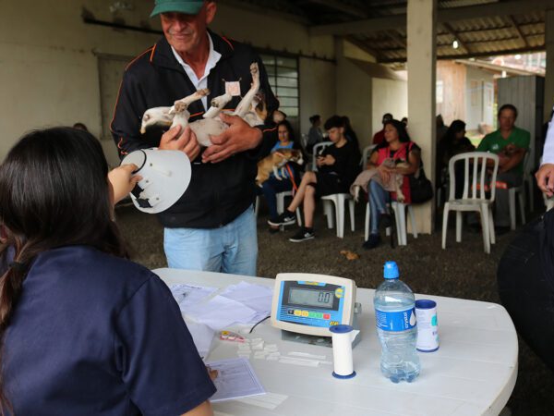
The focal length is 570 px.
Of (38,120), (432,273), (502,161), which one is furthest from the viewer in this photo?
(38,120)

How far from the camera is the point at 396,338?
1221 mm

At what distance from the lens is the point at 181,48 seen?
72.4 inches

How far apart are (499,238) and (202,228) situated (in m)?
4.31

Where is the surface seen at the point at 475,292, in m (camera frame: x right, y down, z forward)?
(1.30, 0.55, 3.79)

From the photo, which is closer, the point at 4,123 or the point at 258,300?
the point at 258,300

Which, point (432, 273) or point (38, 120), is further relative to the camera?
point (38, 120)

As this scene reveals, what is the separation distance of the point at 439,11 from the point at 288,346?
10.2 metres

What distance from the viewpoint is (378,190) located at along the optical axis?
5.36 metres

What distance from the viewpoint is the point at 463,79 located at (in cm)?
1915

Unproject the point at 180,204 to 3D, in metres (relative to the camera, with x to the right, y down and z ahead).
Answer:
(-0.33, -0.01, 1.92)

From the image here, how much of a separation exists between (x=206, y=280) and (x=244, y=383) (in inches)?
29.0

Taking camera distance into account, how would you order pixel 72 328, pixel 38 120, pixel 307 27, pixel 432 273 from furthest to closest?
1. pixel 307 27
2. pixel 38 120
3. pixel 432 273
4. pixel 72 328

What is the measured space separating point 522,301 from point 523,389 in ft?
3.61

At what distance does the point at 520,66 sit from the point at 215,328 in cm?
2316

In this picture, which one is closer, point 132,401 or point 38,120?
point 132,401

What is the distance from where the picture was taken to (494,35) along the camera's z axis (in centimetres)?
1246

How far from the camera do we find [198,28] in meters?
1.83

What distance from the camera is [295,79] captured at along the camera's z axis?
11.6 meters

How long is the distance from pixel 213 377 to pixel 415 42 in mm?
5037

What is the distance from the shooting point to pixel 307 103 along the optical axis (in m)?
12.1

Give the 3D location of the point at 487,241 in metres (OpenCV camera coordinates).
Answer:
(1.79, 0.29, 4.93)

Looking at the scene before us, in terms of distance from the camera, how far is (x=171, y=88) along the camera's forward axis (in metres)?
1.91
